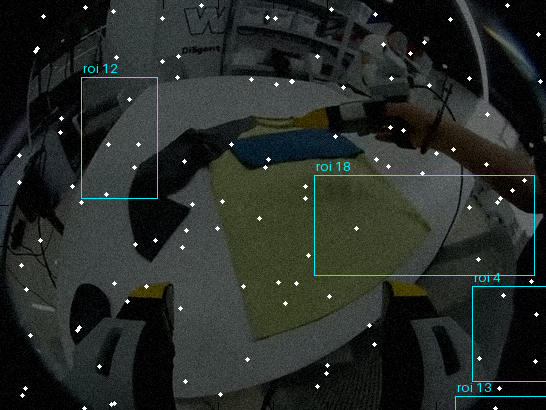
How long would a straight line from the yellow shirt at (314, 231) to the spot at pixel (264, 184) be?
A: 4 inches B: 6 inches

A

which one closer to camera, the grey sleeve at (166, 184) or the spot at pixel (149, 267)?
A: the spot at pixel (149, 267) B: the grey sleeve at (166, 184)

A

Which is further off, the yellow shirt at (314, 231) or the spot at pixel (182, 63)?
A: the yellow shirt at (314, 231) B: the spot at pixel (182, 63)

B

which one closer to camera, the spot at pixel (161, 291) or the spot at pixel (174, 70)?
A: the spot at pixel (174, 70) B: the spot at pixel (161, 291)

B

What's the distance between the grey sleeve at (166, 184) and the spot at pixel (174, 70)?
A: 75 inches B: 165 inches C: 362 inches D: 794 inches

A

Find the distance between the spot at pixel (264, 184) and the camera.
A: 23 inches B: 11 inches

B

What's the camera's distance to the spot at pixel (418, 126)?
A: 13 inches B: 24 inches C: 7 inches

C

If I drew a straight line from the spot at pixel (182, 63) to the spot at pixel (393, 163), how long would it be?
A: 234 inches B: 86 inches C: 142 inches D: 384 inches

B

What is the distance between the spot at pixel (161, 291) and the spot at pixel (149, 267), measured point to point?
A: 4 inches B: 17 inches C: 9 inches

A

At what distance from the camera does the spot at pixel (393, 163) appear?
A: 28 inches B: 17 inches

B

